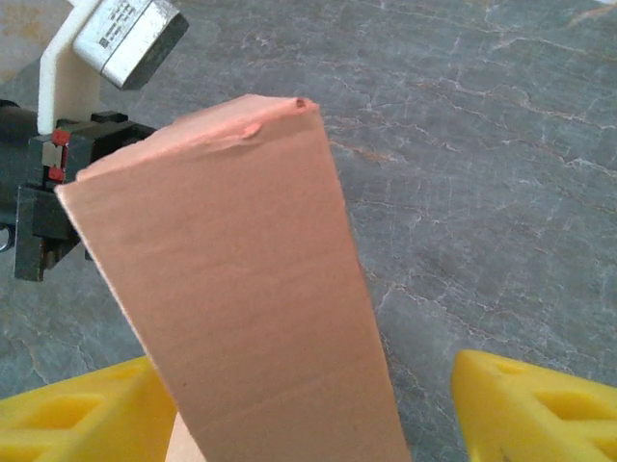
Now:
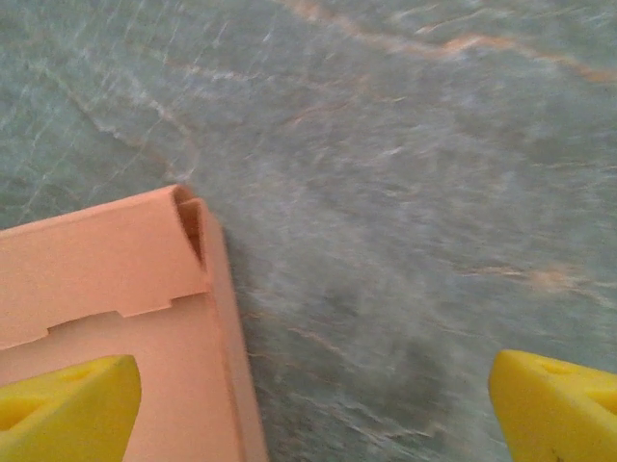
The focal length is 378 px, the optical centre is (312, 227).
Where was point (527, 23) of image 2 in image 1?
[344, 131]
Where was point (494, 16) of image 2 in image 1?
[329, 129]
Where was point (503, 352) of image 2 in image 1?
on the gripper
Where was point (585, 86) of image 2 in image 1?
[365, 162]
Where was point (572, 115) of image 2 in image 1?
[354, 176]
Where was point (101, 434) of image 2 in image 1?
on the gripper
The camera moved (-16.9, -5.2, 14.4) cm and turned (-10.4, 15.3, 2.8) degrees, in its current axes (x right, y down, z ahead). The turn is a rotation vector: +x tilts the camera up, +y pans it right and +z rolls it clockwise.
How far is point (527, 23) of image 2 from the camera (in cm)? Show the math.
Same point in image 1: (344, 131)
Lens distortion: small
Without the rotation = (344, 131) rotated by (10.4, -15.3, -2.8) degrees = (234, 52)
Disparity in x = 234 - 527 = -293 px
Pixels from centre = 234 - 312 = -78 px
Depth = (focal length · move right - pixels from centre · move ahead) / disparity = (378 · (-16.9) - (-78) · 14.4) / (-293) = (-6388.2 - (-1123.2)) / (-293) = -5265 / (-293) = 18.0 cm
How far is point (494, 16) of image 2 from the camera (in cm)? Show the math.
Same point in image 1: (329, 129)
Lens distortion: small
Without the rotation = (329, 129) rotated by (10.4, -15.3, -2.8) degrees = (217, 49)
Disparity in x = 217 - 494 = -277 px
Pixels from centre = 217 - 312 = -95 px
Depth = (focal length · move right - pixels from centre · move ahead) / disparity = (378 · (-16.9) - (-95) · 14.4) / (-277) = (-6388.2 - (-1368)) / (-277) = -5020.2 / (-277) = 18.1 cm
